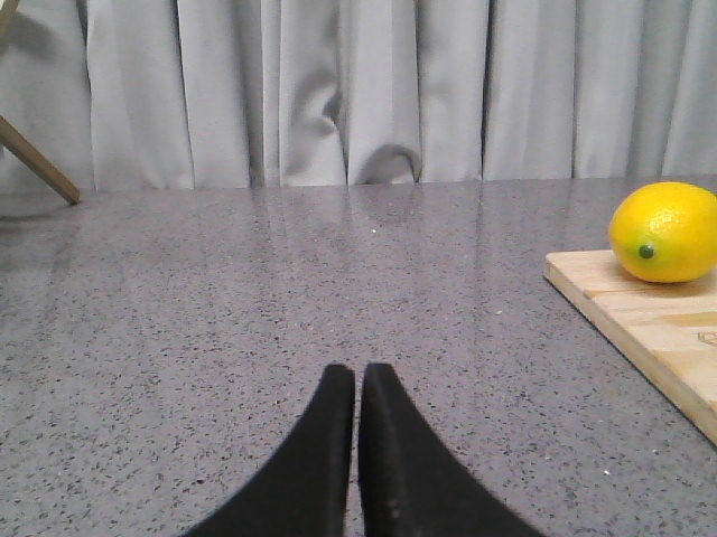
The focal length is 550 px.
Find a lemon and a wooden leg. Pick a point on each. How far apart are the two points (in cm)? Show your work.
Lemon: at (663, 226), depth ≈ 33.1 cm
Wooden leg: at (24, 150), depth ≈ 57.7 cm
Gap across the image ≈ 53.5 cm
Depth gap = 57.7 - 33.1 = 24.6 cm
Straight-line distance = √(gap across the image² + depth gap²) = √(53.5² + 24.6²) = 58.9 cm
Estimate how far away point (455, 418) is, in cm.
26.4
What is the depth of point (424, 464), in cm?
7.7
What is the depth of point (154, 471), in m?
0.237
